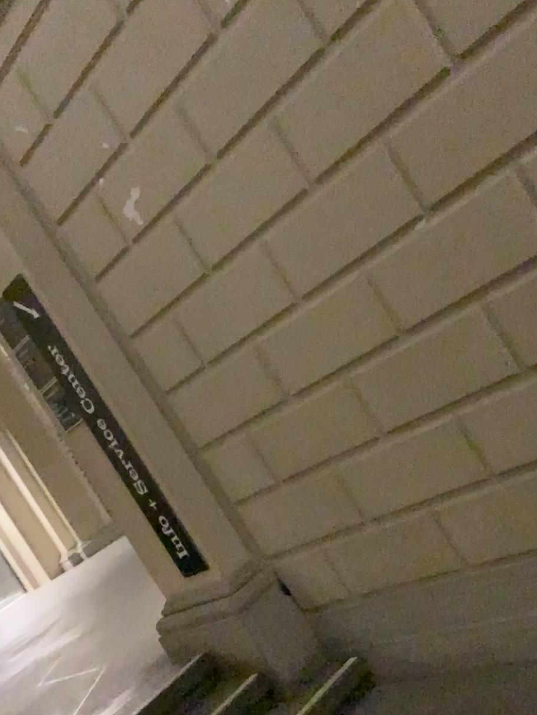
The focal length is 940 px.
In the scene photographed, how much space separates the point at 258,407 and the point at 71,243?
3.58 ft

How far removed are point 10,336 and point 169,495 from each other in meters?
1.06

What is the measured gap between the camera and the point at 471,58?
248 centimetres

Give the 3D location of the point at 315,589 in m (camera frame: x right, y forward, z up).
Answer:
(0.19, 3.85, -0.96)

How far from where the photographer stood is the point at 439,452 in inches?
123

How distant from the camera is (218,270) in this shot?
11.4 ft

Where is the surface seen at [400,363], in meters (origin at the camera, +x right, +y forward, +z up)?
(0.43, 3.08, -0.02)

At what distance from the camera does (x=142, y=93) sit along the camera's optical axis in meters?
3.35

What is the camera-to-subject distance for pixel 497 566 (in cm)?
316

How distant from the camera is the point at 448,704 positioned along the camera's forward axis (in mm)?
3230

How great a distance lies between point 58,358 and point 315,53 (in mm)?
1906

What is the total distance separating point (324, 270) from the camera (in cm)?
313

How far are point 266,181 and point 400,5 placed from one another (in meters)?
0.77

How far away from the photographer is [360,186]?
9.49 ft

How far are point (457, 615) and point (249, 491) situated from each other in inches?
39.1

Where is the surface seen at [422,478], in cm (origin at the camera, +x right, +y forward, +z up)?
(53, 322, -42)

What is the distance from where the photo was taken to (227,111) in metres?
3.13

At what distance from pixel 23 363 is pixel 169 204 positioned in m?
1.25
